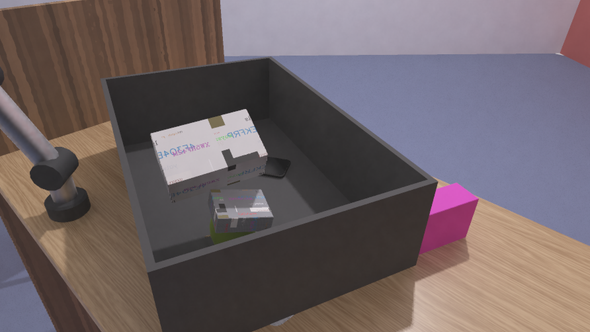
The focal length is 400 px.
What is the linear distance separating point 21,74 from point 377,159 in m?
0.786

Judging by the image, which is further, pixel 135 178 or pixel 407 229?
pixel 135 178

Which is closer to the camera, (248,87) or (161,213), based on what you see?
(161,213)

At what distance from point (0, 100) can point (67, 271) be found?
0.938 feet

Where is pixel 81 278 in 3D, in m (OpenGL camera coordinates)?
(-0.333, -0.175, -0.627)

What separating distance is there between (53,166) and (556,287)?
0.839 meters

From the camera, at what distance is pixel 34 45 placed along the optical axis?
2.879ft

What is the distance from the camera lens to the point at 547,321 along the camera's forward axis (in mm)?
583

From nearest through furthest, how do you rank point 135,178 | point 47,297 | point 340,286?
1. point 340,286
2. point 135,178
3. point 47,297

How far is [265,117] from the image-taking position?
1.095m

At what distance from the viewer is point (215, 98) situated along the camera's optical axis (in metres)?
1.002

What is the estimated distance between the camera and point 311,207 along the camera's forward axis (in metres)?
0.782

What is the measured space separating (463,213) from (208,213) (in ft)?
1.488

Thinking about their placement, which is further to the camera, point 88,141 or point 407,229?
point 88,141

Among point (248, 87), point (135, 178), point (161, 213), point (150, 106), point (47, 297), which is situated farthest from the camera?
point (47, 297)

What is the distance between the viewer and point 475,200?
2.217 ft

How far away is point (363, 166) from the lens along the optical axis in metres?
0.727

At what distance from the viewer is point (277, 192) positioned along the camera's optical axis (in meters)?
0.822

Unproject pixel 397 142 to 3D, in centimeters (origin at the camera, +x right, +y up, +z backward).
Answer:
(65.8, 15.0, -257.7)

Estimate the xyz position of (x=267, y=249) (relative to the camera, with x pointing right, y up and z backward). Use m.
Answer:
(-0.033, -0.100, -0.486)

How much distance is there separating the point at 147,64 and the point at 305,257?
798mm

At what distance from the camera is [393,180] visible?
0.655 metres

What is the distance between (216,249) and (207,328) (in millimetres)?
129
